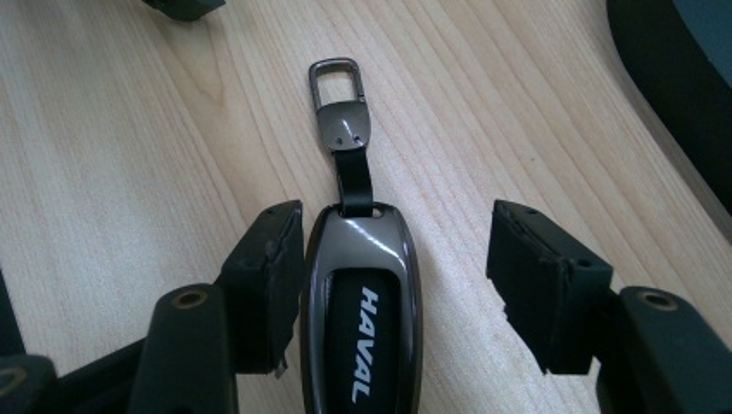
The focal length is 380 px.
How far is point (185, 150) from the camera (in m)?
0.15
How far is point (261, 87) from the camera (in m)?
0.16
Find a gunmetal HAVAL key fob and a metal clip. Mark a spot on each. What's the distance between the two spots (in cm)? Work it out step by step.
Gunmetal HAVAL key fob: pixel (361, 297), depth ≈ 13.1 cm
Metal clip: pixel (344, 121), depth ≈ 14.6 cm
Difference in the image plane ≈ 6.5 cm
Depth difference = 14.6 − 13.1 = 1.5 cm
Distance = √(difference in the image plane² + depth difference²) = √(6.5² + 1.5²) = 6.7 cm
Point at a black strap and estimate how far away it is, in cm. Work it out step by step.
Location: (351, 163)
Edges: (339, 185), (370, 181)
Apparent span = √((370 − 339)² + (185 − 181)²) = 31 px
Actual span ≈ 1.1 cm
Depth = focal length × actual span ÷ apparent span = 380 × 1.1 ÷ 31 = 13.5 cm
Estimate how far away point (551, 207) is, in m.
0.15
